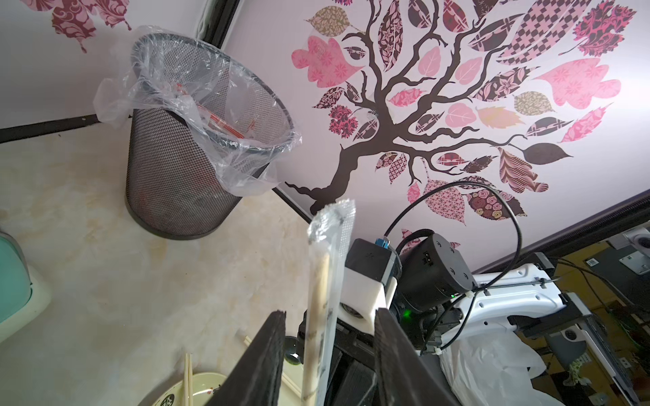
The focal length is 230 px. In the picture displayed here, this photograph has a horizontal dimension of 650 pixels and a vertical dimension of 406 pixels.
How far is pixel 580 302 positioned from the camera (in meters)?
0.314

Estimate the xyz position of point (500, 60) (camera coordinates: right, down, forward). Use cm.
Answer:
(38.1, -27.6, 49.7)

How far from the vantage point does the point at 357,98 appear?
60.9 cm

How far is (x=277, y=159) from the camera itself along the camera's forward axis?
1.183ft

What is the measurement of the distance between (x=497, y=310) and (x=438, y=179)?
0.392 meters

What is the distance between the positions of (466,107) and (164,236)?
2.320ft

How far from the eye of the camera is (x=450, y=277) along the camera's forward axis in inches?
8.09

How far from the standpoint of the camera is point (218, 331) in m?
0.397

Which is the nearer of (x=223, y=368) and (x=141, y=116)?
(x=141, y=116)

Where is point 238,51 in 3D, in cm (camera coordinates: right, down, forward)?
(-25.1, -37.8, 64.1)

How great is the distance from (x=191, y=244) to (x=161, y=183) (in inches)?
5.82

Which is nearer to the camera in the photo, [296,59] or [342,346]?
[342,346]

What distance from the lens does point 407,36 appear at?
523 mm

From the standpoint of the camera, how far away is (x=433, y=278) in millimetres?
212

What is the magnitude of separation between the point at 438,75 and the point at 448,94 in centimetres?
5.0

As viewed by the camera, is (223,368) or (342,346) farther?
(223,368)

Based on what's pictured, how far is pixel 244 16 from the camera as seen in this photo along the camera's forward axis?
598mm

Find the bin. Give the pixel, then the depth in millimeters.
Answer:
(169,189), 359 millimeters
